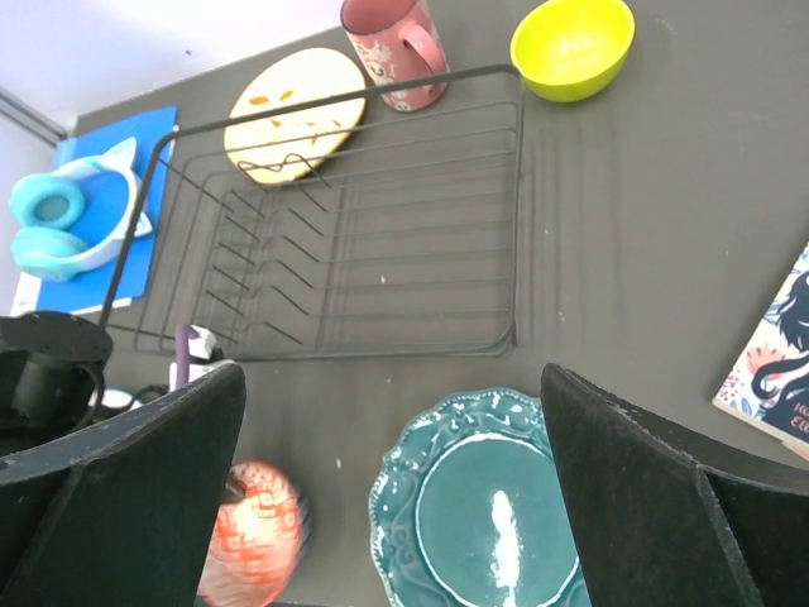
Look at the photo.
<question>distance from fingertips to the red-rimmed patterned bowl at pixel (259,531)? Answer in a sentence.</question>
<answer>From the fingertips, the distance to the red-rimmed patterned bowl comes to 30 centimeters.</answer>
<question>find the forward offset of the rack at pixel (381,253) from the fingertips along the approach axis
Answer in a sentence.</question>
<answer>The approach-axis offset between the TCP and the rack is 30 centimeters.</answer>
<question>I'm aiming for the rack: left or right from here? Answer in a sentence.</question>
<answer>To line up with the rack, the gripper must shift left.</answer>
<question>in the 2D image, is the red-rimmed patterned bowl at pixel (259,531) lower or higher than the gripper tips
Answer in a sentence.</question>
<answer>In the 2D image, the red-rimmed patterned bowl at pixel (259,531) appears lower than the gripper tips.</answer>
